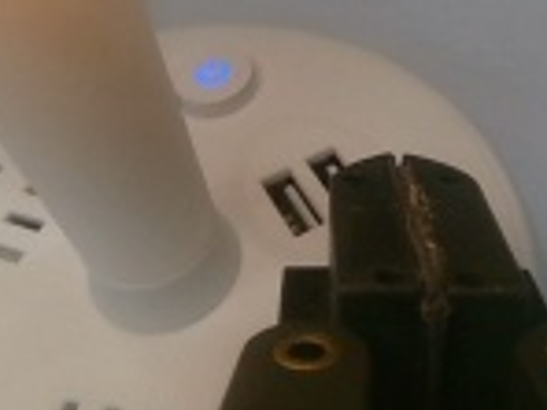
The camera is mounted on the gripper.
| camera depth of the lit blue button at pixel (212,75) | 15 cm |
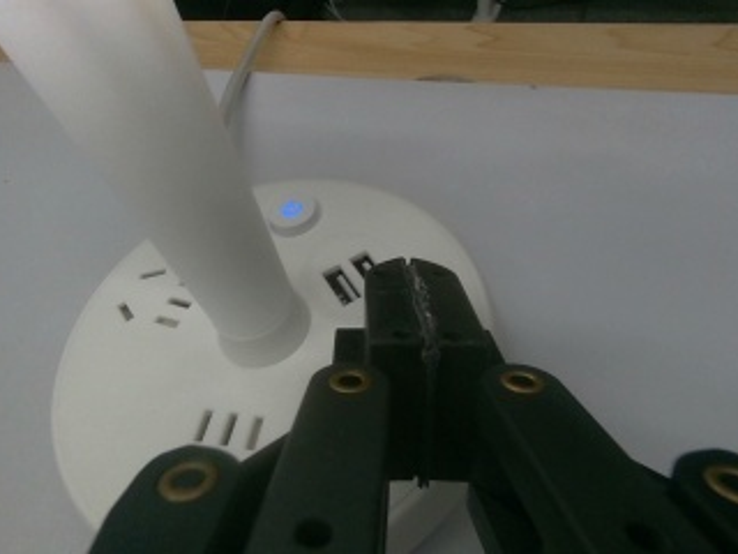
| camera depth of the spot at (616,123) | 20 cm |
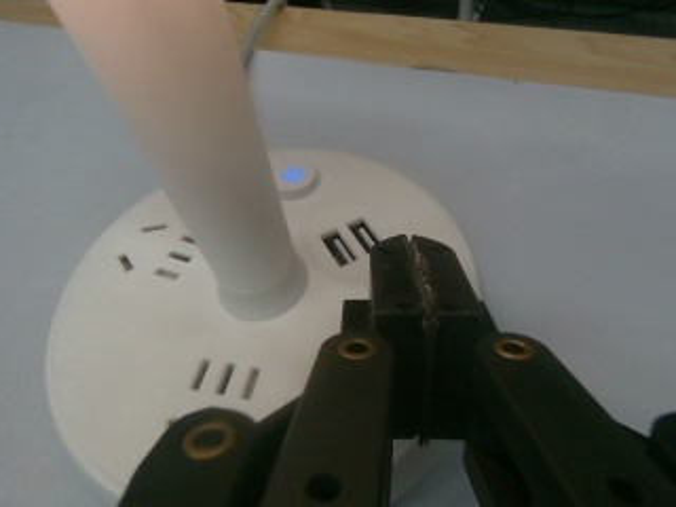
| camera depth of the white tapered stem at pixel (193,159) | 8 cm |
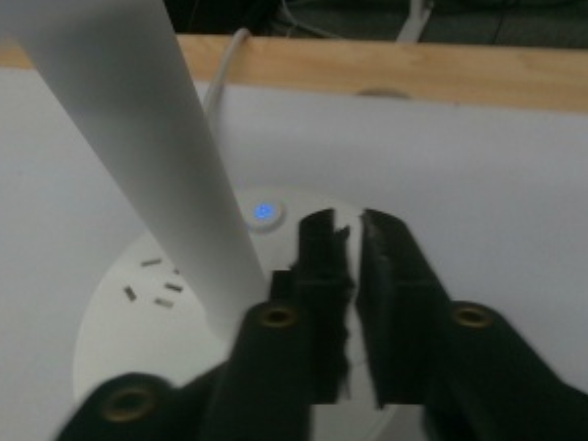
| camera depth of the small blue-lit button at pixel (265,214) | 17 cm |
